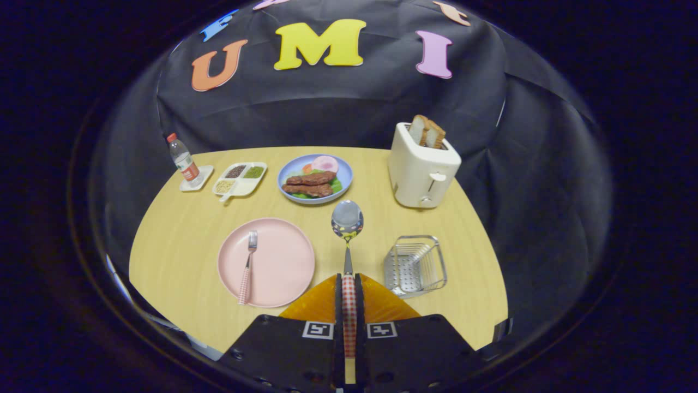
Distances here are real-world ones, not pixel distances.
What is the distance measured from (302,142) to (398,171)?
497 millimetres

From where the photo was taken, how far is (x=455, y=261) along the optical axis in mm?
314

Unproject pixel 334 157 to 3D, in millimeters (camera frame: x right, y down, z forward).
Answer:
(-61, -154, 525)

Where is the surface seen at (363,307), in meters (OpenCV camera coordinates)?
(0.006, 0.074, 0.088)

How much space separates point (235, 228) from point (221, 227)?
0.045 m

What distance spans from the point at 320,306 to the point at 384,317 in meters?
0.039

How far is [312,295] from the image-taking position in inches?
4.03

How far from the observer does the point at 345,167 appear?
0.502m

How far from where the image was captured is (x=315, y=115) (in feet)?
2.039

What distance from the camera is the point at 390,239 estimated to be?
1.177ft

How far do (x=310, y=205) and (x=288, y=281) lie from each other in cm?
21.7

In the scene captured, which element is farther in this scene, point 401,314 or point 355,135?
point 355,135

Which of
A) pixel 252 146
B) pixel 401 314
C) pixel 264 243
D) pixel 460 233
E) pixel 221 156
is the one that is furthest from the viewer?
pixel 252 146

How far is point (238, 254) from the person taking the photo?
0.942 feet

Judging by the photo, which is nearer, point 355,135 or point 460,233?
point 460,233

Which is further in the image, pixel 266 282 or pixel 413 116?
pixel 413 116

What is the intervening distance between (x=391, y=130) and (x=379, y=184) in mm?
369

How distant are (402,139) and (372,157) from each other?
21.2 centimetres

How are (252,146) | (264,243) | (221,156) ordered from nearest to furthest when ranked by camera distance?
(264,243)
(221,156)
(252,146)

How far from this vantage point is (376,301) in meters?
0.094

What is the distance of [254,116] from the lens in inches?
22.81

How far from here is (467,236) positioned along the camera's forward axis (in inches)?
14.61

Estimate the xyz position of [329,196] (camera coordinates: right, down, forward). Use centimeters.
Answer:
(-5.7, -1.3, 40.2)
